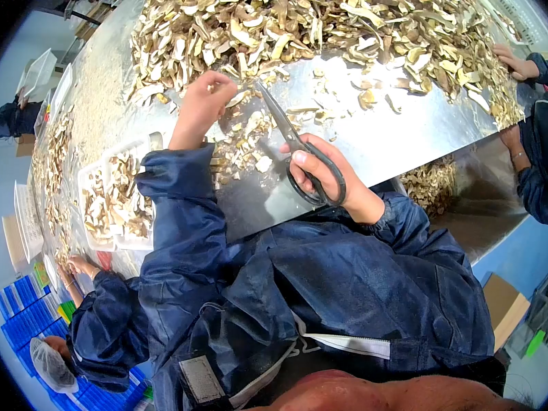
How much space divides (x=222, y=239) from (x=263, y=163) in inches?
5.72

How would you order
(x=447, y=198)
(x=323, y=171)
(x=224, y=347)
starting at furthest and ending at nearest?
(x=447, y=198) > (x=323, y=171) > (x=224, y=347)

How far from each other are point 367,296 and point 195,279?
0.777ft

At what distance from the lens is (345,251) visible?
216mm

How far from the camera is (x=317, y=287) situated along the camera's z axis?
18.7cm

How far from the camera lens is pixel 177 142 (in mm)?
258

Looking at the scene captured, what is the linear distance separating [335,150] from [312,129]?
8.1cm

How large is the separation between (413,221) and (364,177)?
11.8cm

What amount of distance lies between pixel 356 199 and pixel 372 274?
0.131 metres

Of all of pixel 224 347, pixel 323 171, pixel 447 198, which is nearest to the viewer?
pixel 224 347

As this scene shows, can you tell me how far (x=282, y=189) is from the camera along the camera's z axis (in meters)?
0.367

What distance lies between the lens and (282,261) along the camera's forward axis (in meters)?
0.222

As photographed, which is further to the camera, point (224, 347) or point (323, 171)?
point (323, 171)

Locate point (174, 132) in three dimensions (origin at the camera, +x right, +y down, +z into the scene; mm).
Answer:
(-141, -103, 261)

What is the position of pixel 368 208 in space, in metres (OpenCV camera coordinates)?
(0.142, 0.005, 0.296)

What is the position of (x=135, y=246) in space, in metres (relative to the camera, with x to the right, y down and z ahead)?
(-0.368, 0.106, 0.463)

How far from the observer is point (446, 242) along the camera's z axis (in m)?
0.264

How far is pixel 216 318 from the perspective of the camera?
220 mm

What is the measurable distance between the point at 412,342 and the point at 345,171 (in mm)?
224

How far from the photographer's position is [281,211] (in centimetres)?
37.6

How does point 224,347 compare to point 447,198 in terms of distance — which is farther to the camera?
point 447,198

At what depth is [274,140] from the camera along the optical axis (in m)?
0.354
